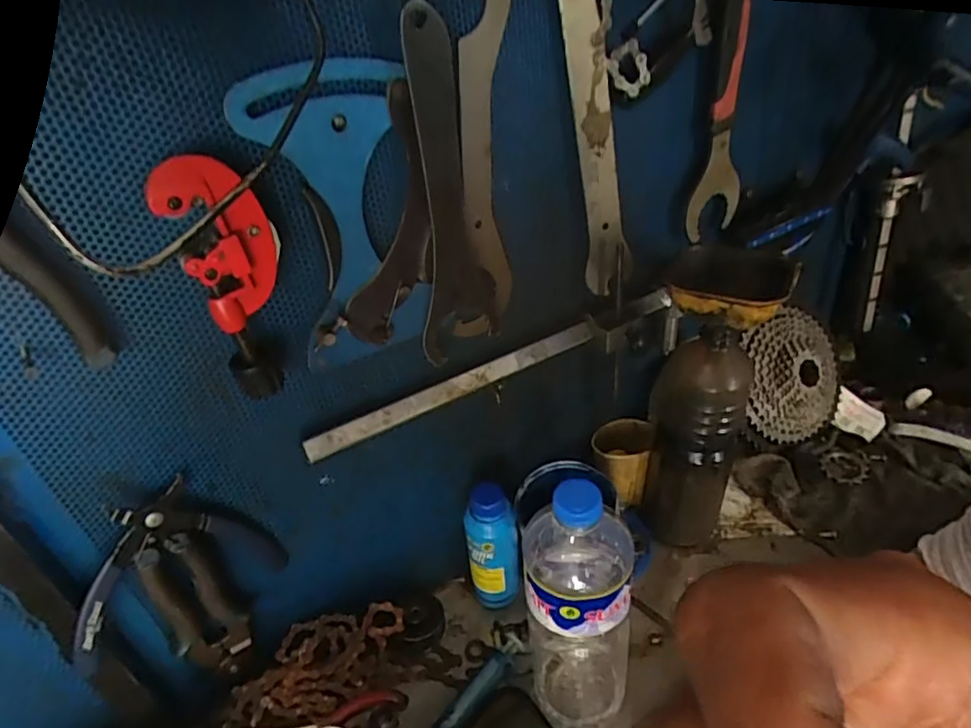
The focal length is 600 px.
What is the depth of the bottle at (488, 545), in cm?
58.2
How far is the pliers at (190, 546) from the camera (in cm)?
43.6
